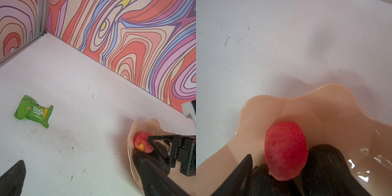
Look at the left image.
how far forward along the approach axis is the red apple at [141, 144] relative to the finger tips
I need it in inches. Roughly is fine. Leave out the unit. 8
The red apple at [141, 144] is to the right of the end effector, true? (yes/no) Yes
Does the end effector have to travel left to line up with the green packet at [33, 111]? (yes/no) Yes
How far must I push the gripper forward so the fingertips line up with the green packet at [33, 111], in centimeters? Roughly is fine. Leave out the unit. 21
